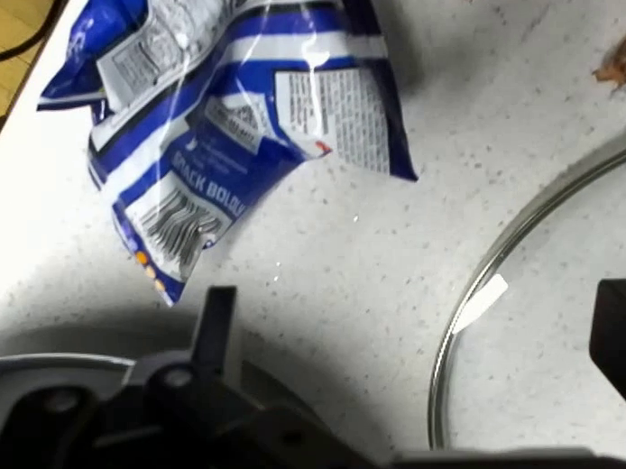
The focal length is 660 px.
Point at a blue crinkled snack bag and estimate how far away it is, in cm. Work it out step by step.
Location: (250, 88)
Edge pixels: (88, 147), (371, 2)
Apparent size = √((371 − 88)² + (147 − 2)²) = 318 px
True size ≈ 12.5 cm
Depth = focal length × true size / apparent size = 660 × 12.5 / 318 = 25.9 cm
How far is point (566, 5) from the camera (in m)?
0.27
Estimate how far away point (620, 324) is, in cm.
14.7
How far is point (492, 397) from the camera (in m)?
0.33
